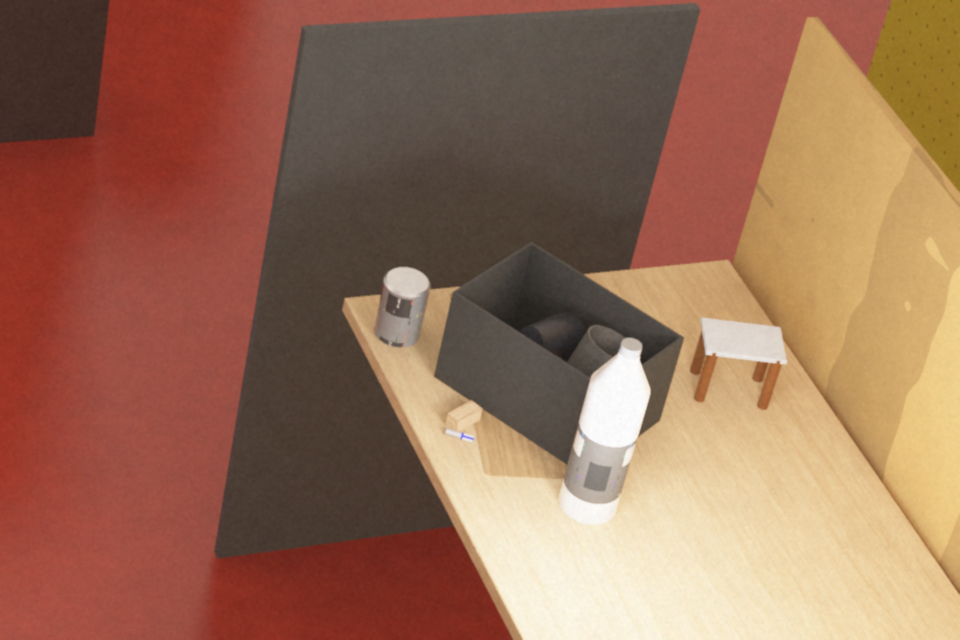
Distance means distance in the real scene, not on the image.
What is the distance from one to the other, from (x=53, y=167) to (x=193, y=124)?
1.232ft

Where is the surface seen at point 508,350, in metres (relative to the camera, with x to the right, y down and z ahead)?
(0.043, 0.046, 4.097)

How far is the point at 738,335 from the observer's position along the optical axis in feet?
14.04

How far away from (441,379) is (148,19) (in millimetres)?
2491

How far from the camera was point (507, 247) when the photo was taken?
4.84 meters

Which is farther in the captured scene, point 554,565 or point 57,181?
point 57,181

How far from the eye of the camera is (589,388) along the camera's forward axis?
12.847 feet

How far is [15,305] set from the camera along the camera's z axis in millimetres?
5547

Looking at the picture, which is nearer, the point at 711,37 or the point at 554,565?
the point at 554,565

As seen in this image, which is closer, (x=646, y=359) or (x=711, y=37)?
(x=646, y=359)

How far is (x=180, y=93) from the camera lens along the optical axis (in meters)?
6.24

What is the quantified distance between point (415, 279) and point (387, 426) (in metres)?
0.83

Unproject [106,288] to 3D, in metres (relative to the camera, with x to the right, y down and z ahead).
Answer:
(-0.776, -0.065, 5.643)

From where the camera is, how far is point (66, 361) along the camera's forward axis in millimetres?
5440

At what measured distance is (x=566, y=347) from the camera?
4.18m

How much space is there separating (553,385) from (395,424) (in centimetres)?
99.7

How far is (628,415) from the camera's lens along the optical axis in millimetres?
3898
